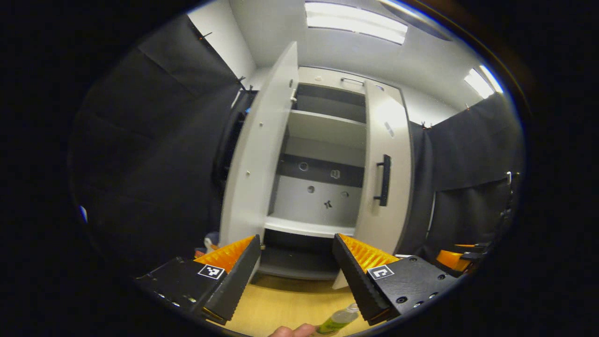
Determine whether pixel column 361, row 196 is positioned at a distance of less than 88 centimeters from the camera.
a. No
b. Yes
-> b.
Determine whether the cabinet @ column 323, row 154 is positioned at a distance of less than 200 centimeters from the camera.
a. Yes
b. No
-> a.
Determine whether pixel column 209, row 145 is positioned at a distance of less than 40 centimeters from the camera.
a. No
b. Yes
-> a.
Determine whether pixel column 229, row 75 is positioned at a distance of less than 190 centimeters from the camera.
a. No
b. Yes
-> b.
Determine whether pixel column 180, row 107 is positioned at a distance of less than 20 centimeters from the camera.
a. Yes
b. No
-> b.
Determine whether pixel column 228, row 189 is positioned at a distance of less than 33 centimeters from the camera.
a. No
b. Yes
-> b.
